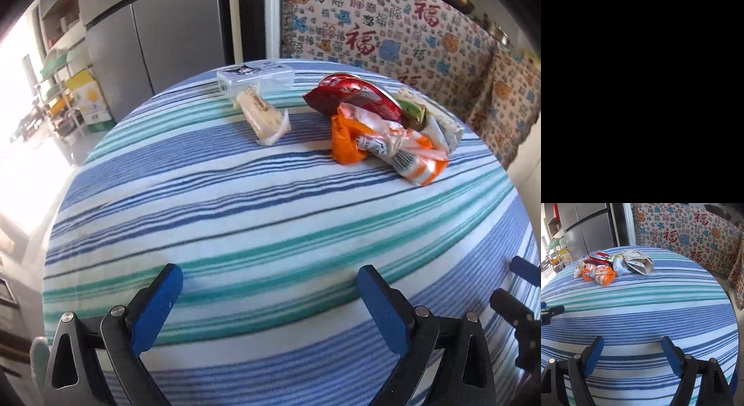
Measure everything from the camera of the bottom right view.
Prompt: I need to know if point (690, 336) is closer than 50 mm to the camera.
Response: No

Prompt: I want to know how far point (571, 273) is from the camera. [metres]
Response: 0.282 m

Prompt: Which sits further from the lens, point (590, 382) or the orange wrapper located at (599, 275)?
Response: The orange wrapper located at (599, 275)

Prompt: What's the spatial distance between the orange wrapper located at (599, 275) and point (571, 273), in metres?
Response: 0.215 m

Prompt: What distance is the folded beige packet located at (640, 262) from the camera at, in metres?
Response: 0.196 m

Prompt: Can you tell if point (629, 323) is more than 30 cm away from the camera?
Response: No

